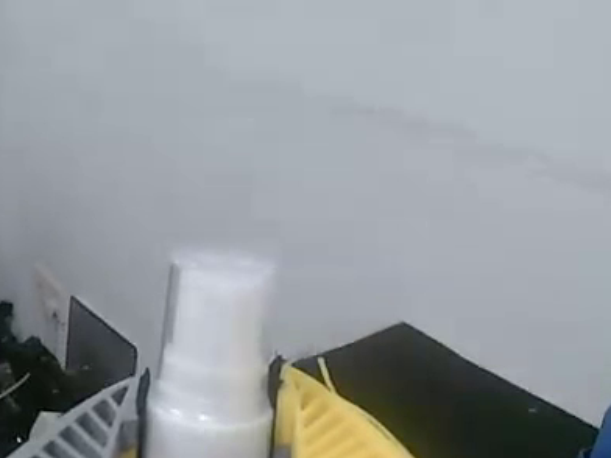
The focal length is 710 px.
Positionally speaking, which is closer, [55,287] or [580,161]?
[580,161]

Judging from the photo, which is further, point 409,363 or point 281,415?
point 409,363

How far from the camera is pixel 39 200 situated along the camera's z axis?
5.499 ft

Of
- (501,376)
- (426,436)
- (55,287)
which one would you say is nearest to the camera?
(426,436)

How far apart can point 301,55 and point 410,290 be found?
1.143 feet

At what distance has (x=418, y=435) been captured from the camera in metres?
0.654

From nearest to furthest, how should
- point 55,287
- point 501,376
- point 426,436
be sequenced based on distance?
point 426,436, point 501,376, point 55,287

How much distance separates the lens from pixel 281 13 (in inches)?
38.88

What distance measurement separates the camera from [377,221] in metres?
0.908

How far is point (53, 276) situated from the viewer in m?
1.679

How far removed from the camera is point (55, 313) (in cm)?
172.1

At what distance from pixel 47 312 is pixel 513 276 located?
1.333 meters

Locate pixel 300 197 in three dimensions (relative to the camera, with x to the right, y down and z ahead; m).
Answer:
(-0.008, -0.045, 1.005)

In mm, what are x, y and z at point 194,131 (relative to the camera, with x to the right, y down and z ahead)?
(-185, -162, 1175)

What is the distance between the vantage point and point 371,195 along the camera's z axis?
0.910 meters

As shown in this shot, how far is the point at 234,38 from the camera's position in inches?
42.08

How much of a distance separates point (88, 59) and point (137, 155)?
0.255m

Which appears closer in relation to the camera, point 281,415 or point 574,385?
point 281,415

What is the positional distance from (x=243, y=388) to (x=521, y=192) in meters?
0.690

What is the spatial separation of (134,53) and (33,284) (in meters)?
0.803

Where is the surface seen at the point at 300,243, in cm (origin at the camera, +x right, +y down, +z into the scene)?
(-0.8, 2.1, 101.5)

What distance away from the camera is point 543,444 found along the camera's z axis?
0.670 m

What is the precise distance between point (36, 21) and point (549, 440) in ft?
4.511
